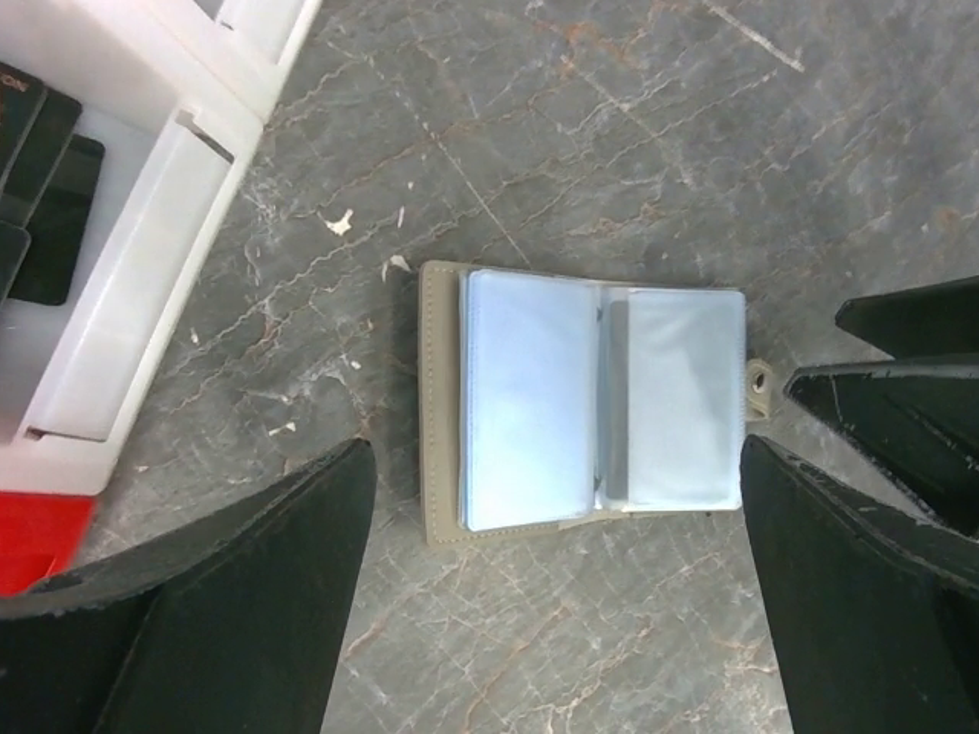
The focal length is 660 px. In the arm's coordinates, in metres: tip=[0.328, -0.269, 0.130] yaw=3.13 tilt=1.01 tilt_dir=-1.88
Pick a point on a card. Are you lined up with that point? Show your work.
Card: at (42, 286)
Going straight down, the gripper lands at: (441, 435)
Gap right in the image ≈ -0.121 m
Gap up in the image ≈ 0.047 m
Image right, in the arm's axes = (cos(yaw), sin(yaw)) = (cos(3.13), sin(3.13)) = (-1.000, 0.012)
Image up, in the arm's axes = (-sin(yaw), cos(yaw)) = (-0.012, -1.000)
Move = gap right * image right + gap up * image up = -0.121 * (-1.000, 0.012) + 0.047 * (-0.012, -1.000) = (0.120, -0.048) m
Target = tip + move = (0.328, -0.269) + (0.120, -0.048) = (0.448, -0.317) m
Length of the move = sqrt(0.120^2 + (-0.048)^2) = 0.129 m
Lined up (within 0.02 m)? 0.129 >= 0.02, so no
